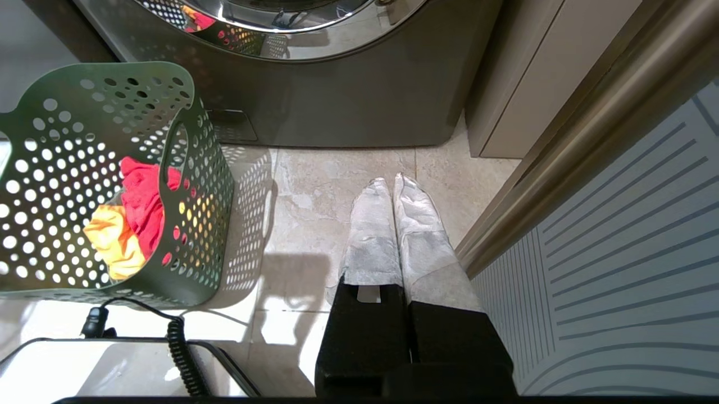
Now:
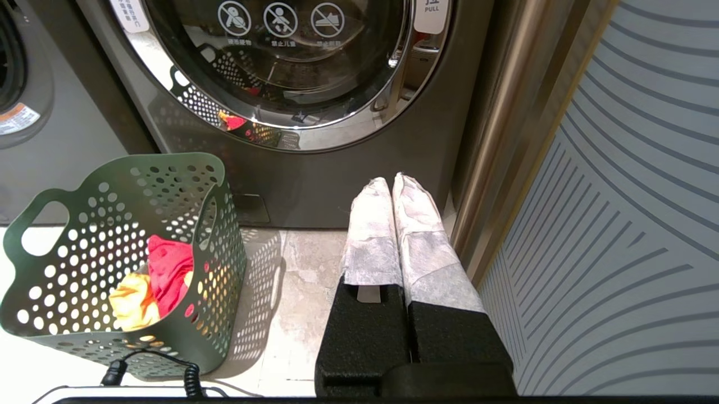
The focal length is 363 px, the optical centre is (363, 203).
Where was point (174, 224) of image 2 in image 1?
[148, 144]
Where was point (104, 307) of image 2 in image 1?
[80, 241]
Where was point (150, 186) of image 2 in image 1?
[110, 101]
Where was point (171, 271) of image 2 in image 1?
[147, 203]
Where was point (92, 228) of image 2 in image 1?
[46, 155]
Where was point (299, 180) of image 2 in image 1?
[288, 94]
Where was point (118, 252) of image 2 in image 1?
[85, 180]
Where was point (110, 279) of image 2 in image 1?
[81, 210]
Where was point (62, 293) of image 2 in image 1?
[23, 232]
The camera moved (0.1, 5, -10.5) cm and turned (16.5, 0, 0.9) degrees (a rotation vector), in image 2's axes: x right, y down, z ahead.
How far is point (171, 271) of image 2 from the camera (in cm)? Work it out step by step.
Match in image 1: (147, 203)
Lens distortion: small
With the camera's turn undone = (147, 203) rotated by (-16.5, 0, -0.9) degrees = (138, 314)
Shift in y = 314 − 271 = 43 px
Pixels from centre = 314 − 203 = 111 px
Depth = (focal length × move down − pixels from centre × move ahead) / shift = (363 × 5 − 111 × (-10.5)) / 43 = (1815 − (-1165.5)) / 43 = 2980.5 / 43 = 69.3 cm
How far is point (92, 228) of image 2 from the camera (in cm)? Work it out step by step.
Match in image 1: (46, 155)
Lens distortion: small
With the camera's turn undone = (46, 155) rotated by (-16.5, 0, -0.9) degrees = (44, 265)
Shift in x = 44 − 92 = -48 px
Pixels from centre = 44 − 363 = -319 px
Depth = (focal length × move right − pixels from centre × move ahead) / shift = (363 × 0.1 − (-319) × (-10.5)) / (-48) = (36.3 − 3349.5) / (-48) = -3313.2 / (-48) = 69.0 cm
